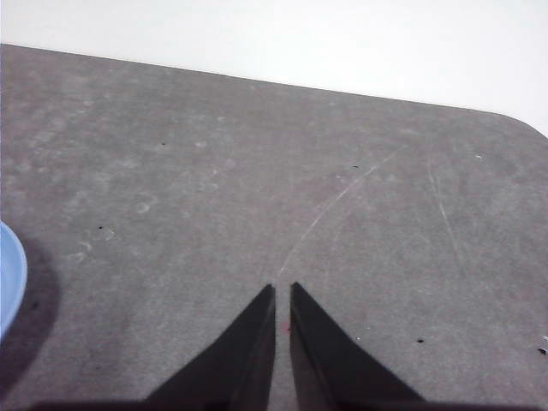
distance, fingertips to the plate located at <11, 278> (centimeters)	20
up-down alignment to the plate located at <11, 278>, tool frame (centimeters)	5 down
